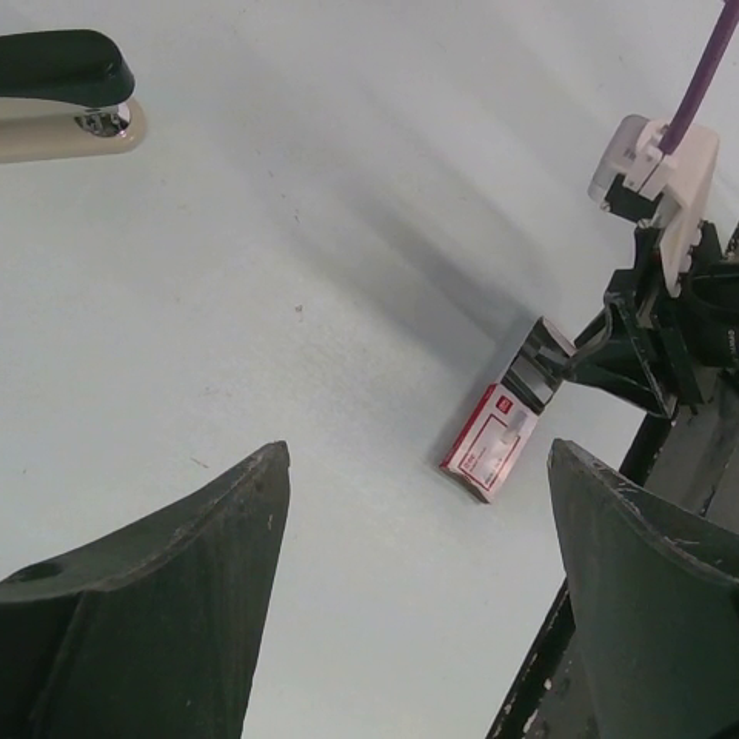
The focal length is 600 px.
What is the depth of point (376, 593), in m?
0.341
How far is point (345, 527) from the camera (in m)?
0.339
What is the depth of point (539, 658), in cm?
38.1
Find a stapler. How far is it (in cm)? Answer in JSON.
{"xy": [46, 93], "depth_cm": 27.0}
